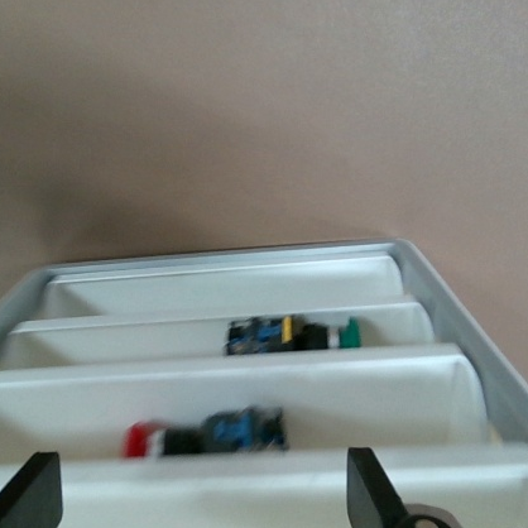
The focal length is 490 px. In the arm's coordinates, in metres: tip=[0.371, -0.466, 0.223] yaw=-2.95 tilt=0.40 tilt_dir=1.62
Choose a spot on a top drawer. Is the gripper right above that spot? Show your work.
Top drawer: at (209, 503)
Spot straight below the gripper: (238, 218)
Gap right in the picture ≈ 0.001 m
Gap up in the picture ≈ -0.017 m
Picture right, in the arm's axes = (cos(yaw), sin(yaw)) = (cos(-2.95), sin(-2.95)) = (-0.982, -0.190)
Picture up, in the arm's axes = (-sin(yaw), cos(yaw)) = (0.190, -0.982)
Move = gap right × picture right + gap up × picture up = 0.001 × (-0.982, -0.190) + (-0.017) × (0.190, -0.982) = (-0.004, 0.017) m
Goal = tip + move = (0.371, -0.466) + (-0.004, 0.017) = (0.367, -0.449) m
Distance to move = √((-0.004)² + 0.017²) = 0.017 m
Lined up (within 0.02 m)? 0.017 < 0.02, so yes
